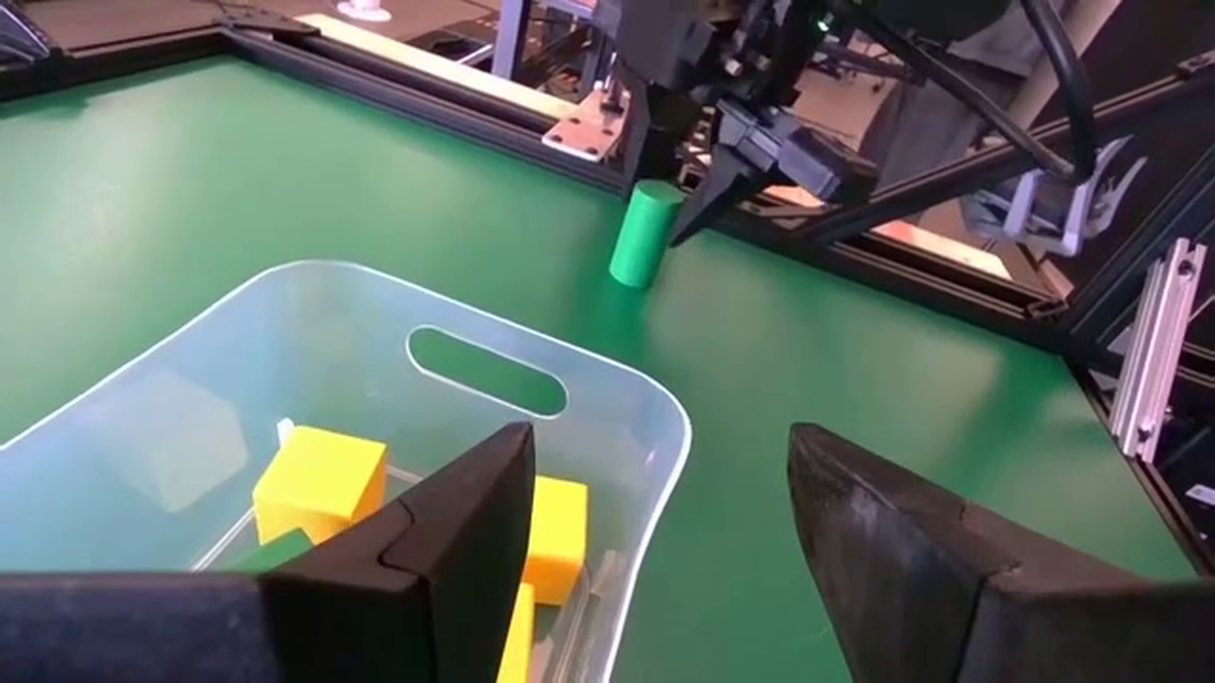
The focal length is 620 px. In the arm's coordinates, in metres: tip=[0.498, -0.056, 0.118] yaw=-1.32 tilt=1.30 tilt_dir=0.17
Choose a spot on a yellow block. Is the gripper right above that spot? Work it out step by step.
Yellow block: pixel (317, 492)
Spot straight below the gripper: below the image
Offset right in the image ≈ -0.078 m
Offset up in the image ≈ 0.045 m
Image right, in the arm's axes = (cos(yaw), sin(yaw)) = (cos(-1.32), sin(-1.32)) = (0.248, -0.969)
Image up, in the arm's axes = (-sin(yaw), cos(yaw)) = (0.969, 0.248)
Move = offset right · image right + offset up · image up = -0.078 · (0.248, -0.969) + 0.045 · (0.969, 0.248) = (0.024, 0.087) m
New position = tip + move = (0.498, -0.056) + (0.024, 0.087) = (0.522, 0.031) m
Length of the move = √(0.024² + 0.087²) = 0.090 m
Lined up (within 0.02 m)? 0.090 ≥ 0.02, so no
